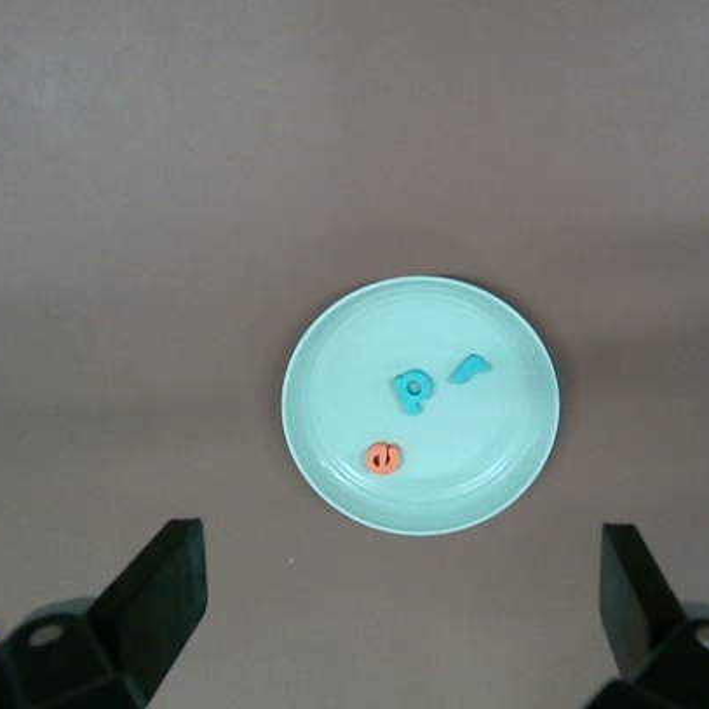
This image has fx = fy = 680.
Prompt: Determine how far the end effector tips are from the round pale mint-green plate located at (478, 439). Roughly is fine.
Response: 0.35 m

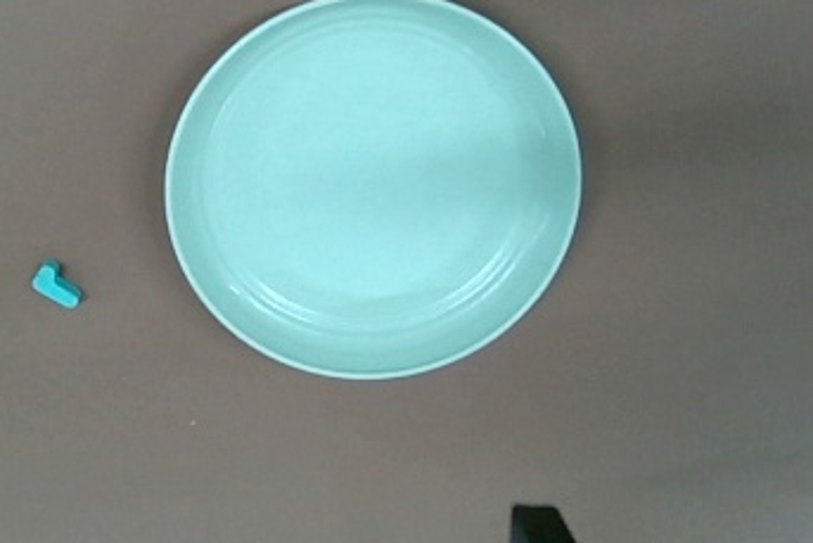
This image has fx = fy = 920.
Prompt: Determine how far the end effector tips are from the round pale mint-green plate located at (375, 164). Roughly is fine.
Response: 0.30 m

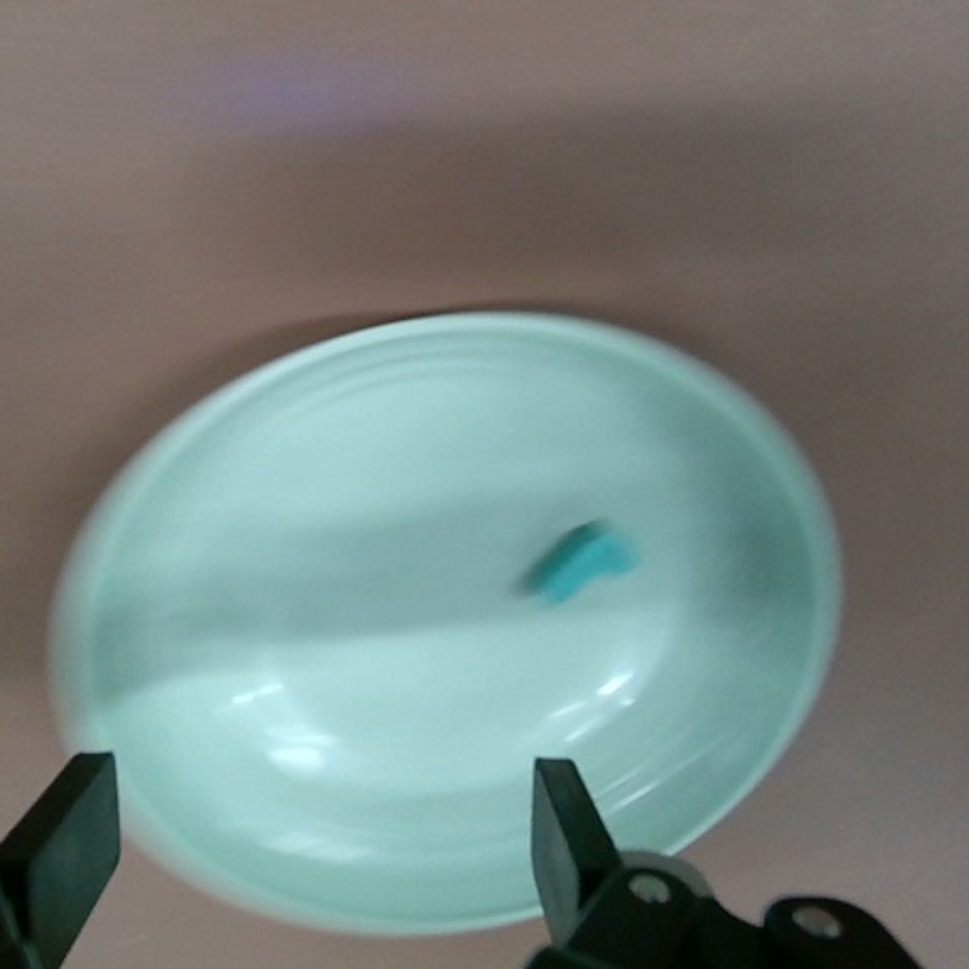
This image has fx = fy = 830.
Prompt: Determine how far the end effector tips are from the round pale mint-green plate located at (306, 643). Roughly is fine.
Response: 0.07 m

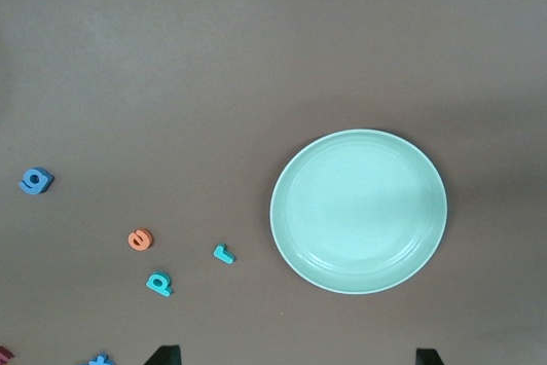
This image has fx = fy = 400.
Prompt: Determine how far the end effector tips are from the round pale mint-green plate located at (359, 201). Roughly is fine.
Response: 0.31 m

